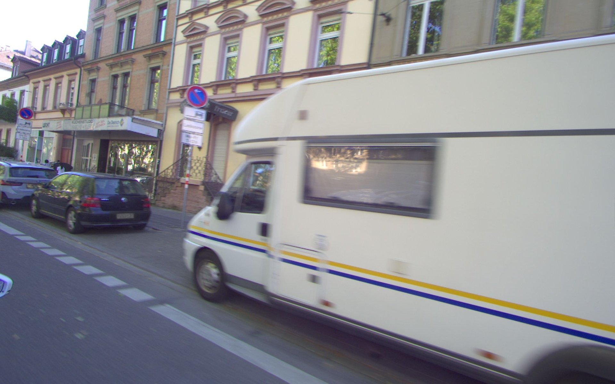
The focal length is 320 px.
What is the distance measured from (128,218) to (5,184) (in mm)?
4813

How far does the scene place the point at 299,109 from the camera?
328 centimetres

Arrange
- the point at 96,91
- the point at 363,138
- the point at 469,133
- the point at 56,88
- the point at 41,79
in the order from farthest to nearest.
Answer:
1. the point at 41,79
2. the point at 56,88
3. the point at 96,91
4. the point at 363,138
5. the point at 469,133

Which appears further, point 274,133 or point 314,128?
point 274,133

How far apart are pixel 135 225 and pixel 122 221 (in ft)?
1.29

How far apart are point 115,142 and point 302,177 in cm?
1919

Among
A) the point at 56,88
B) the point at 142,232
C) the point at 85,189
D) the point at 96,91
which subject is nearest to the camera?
the point at 85,189

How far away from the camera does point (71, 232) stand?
7.28 m

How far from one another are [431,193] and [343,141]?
2.98 feet

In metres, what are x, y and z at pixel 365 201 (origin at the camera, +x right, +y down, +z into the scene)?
(0.52, 0.01, 2.87)

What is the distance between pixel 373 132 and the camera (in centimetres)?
285

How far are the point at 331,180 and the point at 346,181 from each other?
17 cm

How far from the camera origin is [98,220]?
7.20 m

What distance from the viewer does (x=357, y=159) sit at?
297cm

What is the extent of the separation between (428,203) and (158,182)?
52.3 ft

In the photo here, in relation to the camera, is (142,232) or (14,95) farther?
(14,95)

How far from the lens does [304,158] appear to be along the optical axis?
3236 mm

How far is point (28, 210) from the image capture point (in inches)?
403

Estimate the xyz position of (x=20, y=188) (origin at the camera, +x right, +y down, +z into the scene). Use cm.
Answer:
(-865, -36, 946)

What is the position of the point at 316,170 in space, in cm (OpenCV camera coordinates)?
(8, -30, 321)

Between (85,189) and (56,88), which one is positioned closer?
(85,189)

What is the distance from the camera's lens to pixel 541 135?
2159mm

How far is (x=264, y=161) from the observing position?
384 centimetres
